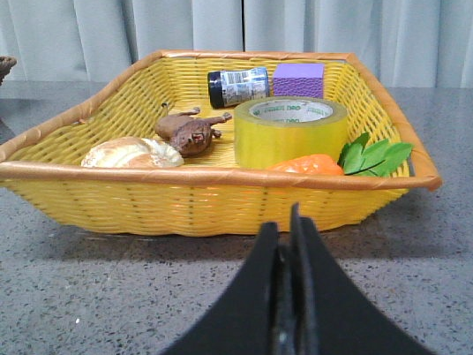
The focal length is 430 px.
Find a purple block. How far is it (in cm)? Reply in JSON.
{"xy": [296, 79], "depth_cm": 50.6}
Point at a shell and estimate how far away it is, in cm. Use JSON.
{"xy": [131, 154], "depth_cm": 31.3}
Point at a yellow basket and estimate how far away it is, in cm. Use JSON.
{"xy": [220, 197], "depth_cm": 27.1}
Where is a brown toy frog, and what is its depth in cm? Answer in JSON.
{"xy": [187, 132], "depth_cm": 42.4}
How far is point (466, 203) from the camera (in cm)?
36.5
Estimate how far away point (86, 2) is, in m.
0.739
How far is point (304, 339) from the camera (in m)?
0.069
